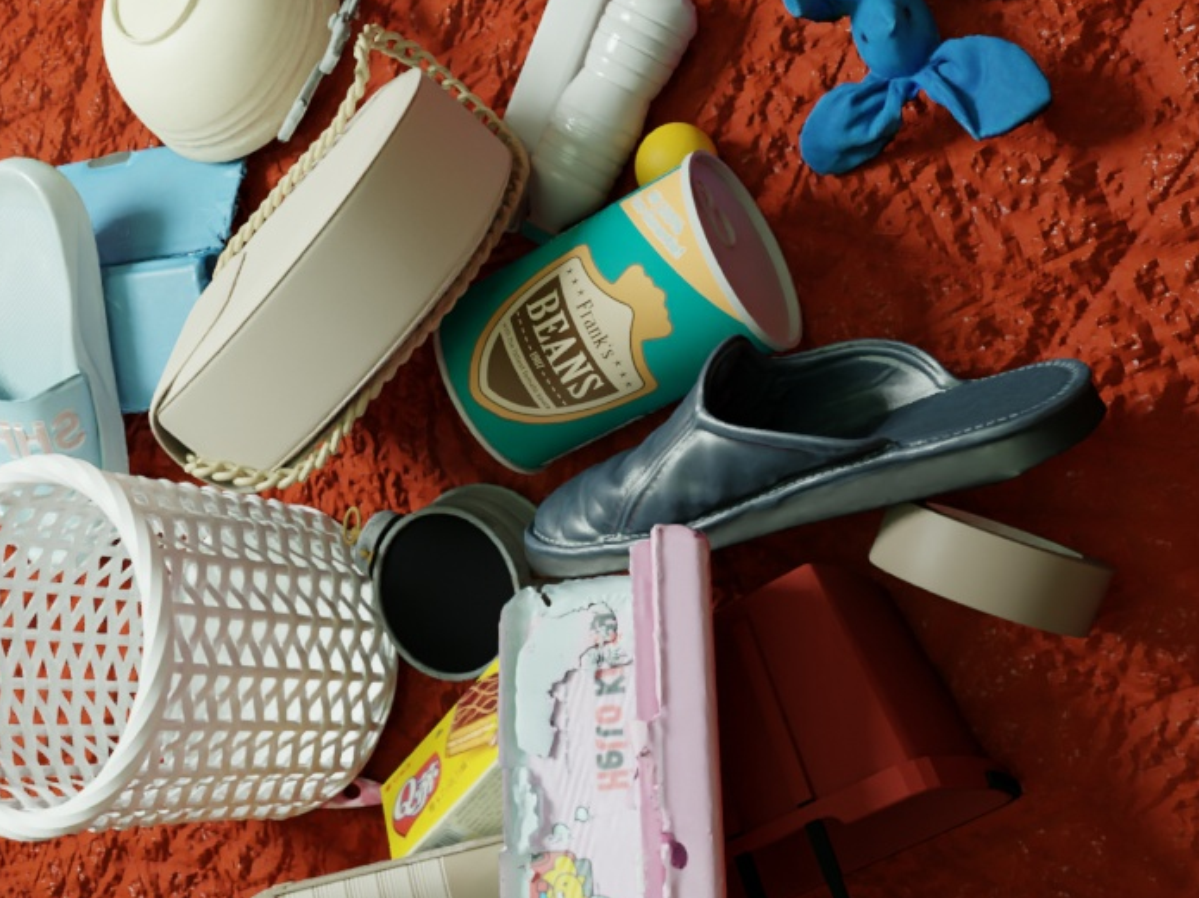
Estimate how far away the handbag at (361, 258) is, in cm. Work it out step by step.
Edges: (462, 80), (207, 483)
Physical span across the view ≈ 23.6 cm
Span in the image = √((462 - 207)² + (483 - 80)²) = 477 px
Focal length ≈ 1580 px
Distance = focal length · physical span / span in the image = 1580 · 23.6 / 477 = 78.2 cm
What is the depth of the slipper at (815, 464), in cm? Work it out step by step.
Edges: (525, 538), (1101, 398)
Physical span across the view ≈ 25.9 cm
Span in the image = √((1101 - 525)² + (538 - 398)²) = 593 px
Distance = focal length · physical span / span in the image = 1580 · 25.9 / 593 = 69.0 cm
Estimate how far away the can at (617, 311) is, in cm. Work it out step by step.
Edges: (449, 397), (773, 234)
Physical span across the view ≈ 17.3 cm
Span in the image = √((773 - 449)² + (397 - 234)²) = 363 px
Distance = focal length · physical span / span in the image = 1580 · 17.3 / 363 = 75.3 cm
